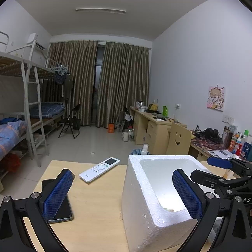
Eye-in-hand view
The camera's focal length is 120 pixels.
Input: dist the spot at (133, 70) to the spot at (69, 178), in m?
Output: roughly 3.765 m
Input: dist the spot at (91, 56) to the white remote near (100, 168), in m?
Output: roughly 3.632 m
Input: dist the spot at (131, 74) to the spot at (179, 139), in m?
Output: roughly 2.939 m
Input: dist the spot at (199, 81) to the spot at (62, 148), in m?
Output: roughly 2.635 m
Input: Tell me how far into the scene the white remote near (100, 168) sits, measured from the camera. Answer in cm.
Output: 41.5 cm from the camera.
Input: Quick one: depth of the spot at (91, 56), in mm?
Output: Somewhere near 3091 mm.
